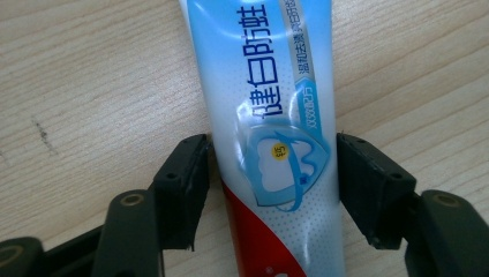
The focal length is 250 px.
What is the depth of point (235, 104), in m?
0.084
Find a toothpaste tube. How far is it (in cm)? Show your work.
Location: (262, 39)
Edge pixels: (214, 140), (335, 134)
Apparent size = sqrt((335 - 214)**2 + (140 - 134)**2) = 121 px
Actual size ~ 4.2 cm
Depth = focal length * actual size / apparent size = 250 * 4.2 / 121 = 8.7 cm
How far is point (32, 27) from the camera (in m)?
0.104
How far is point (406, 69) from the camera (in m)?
0.103
